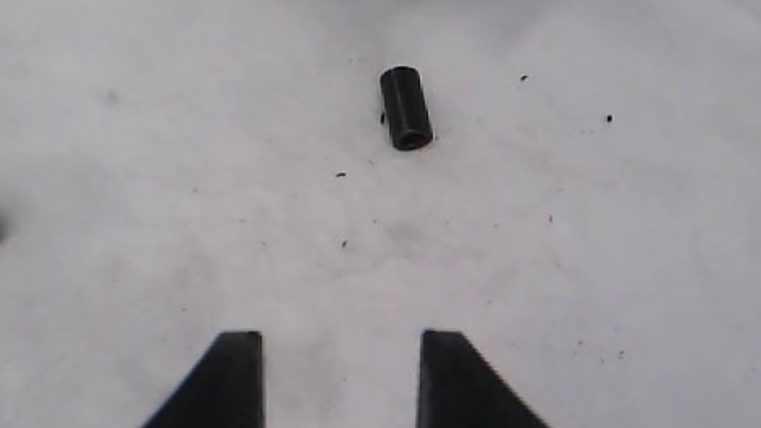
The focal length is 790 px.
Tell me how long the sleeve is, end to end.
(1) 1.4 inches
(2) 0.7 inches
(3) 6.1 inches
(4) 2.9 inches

(1)

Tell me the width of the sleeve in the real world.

0.8 inches.

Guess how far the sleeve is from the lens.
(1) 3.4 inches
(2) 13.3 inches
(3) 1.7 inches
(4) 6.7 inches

(2)

